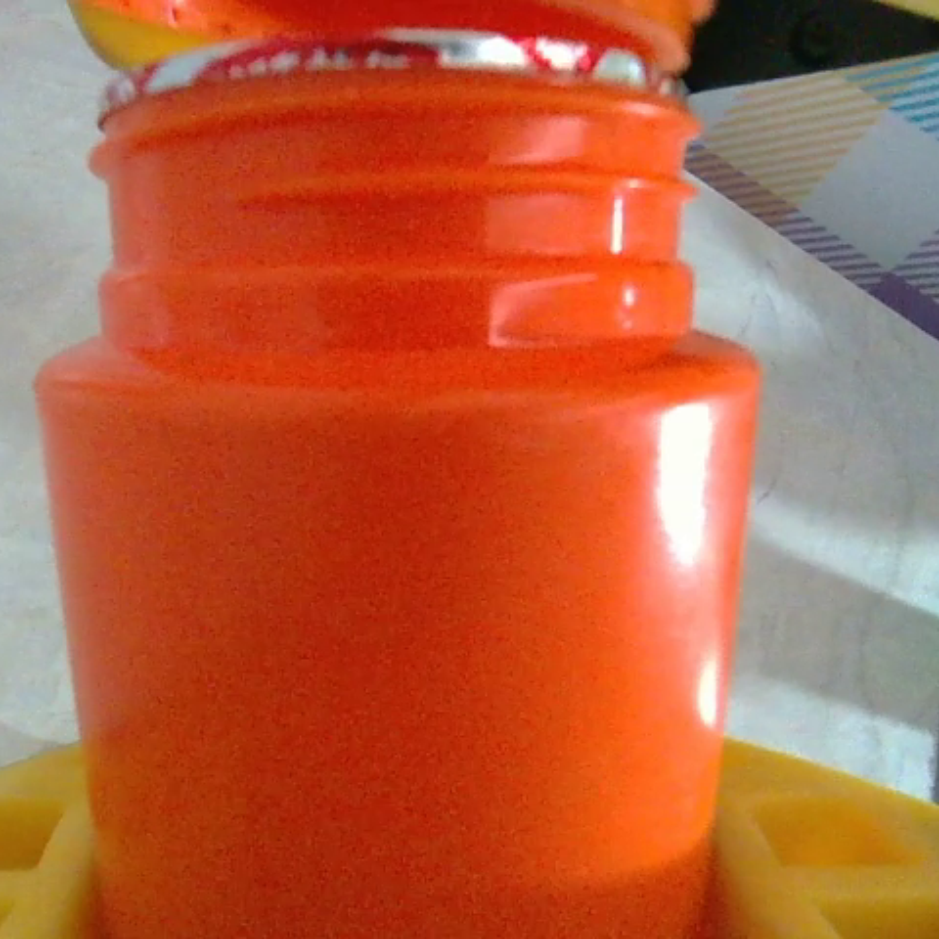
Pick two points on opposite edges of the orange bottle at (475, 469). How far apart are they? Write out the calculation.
True size ≈ 5.4 cm
Endpoints: (47, 469), (752, 469)
Size in the image = 752 − 47 = 705 px
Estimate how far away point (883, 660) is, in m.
0.370
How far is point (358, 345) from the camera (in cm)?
5.0
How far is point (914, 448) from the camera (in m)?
0.463
